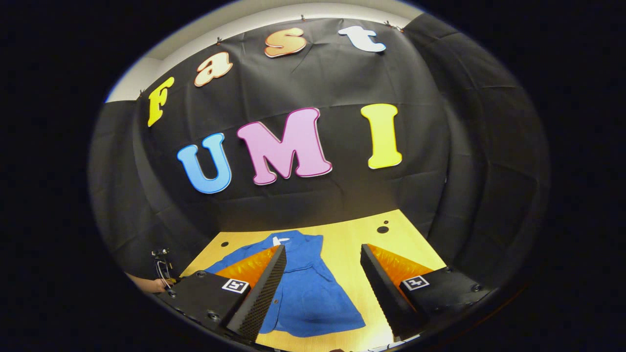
**i need the depth for the spot at (353, 162)
a. 149 millimetres
b. 318 millimetres
c. 70 millimetres
d. 679 millimetres**
d

**what is distance of the spot at (234, 105) to the camera
a. 607 millimetres
b. 862 millimetres**
a

**Looking at this photo, what's the depth of the spot at (206, 141)?
a. 226 millimetres
b. 661 millimetres
c. 132 millimetres
d. 387 millimetres**
b

**Give the depth of the spot at (320, 245) relative to the camera.
a. 645 millimetres
b. 974 millimetres**
a

**What distance is the spot at (300, 115) from the camera at?
a. 612 millimetres
b. 1332 millimetres**
a

